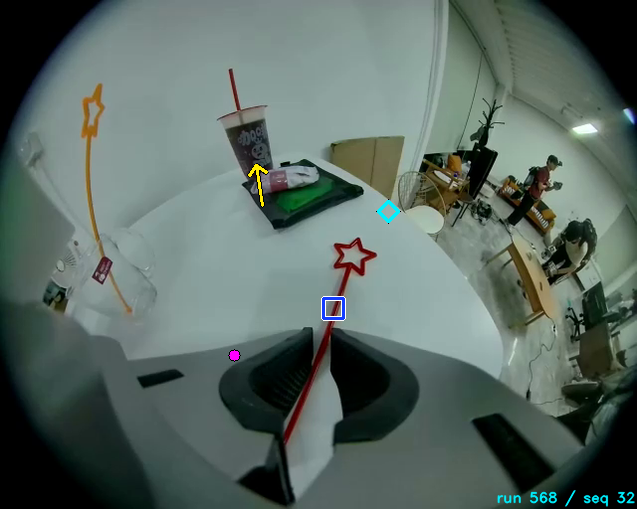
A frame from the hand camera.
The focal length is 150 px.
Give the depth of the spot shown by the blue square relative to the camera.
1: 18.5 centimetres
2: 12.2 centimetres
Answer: 2
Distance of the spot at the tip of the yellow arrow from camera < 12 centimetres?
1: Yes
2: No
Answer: 2
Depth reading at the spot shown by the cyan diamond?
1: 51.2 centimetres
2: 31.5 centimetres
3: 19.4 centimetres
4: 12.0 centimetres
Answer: 3
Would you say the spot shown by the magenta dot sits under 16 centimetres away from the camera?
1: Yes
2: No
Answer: 1
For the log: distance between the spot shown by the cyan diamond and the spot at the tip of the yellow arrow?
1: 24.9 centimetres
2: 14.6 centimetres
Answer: 1
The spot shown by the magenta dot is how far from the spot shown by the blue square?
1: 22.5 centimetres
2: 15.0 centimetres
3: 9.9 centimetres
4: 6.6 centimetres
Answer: 3
